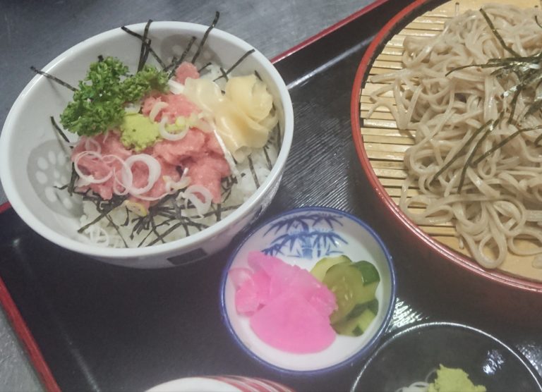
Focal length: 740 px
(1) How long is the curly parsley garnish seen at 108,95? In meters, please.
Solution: I'd guess 0.056 m.
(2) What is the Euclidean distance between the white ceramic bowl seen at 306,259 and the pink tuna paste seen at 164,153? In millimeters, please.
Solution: Roughly 104 mm.
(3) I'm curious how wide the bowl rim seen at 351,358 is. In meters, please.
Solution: 0.091 m, roughly.
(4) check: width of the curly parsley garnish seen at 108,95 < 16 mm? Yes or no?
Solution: no
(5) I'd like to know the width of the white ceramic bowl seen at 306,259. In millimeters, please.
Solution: 95 mm, roughly.
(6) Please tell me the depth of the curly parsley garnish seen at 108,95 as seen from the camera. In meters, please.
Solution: Its depth is about 0.388 m.
